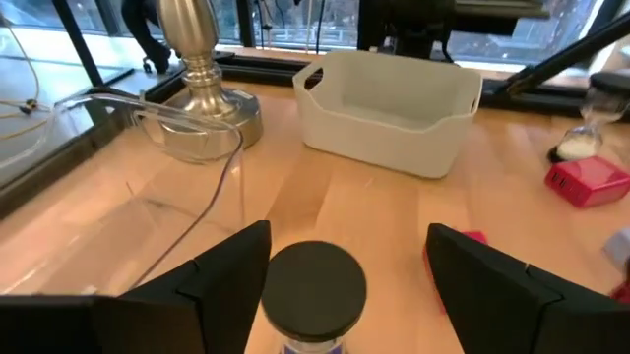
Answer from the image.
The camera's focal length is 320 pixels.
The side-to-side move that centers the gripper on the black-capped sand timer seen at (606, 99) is 27.8 centimetres to the right.
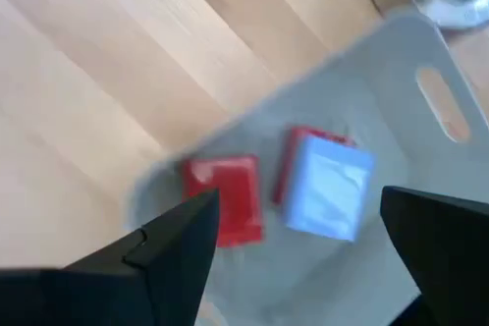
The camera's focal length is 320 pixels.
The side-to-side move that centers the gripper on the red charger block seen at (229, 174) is 3.8 centimetres to the left.
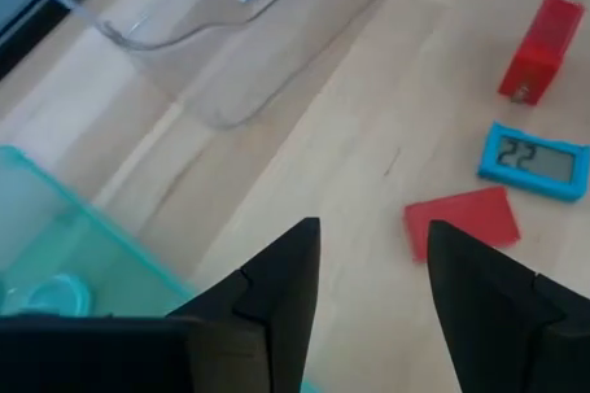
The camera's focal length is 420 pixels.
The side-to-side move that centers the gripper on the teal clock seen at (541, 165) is 12.1 centimetres to the right.
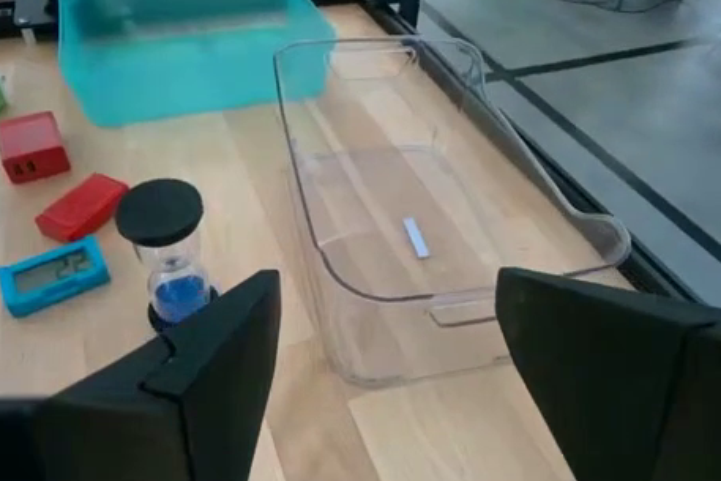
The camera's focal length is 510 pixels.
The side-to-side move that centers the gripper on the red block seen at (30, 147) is 26.6 centimetres to the left.
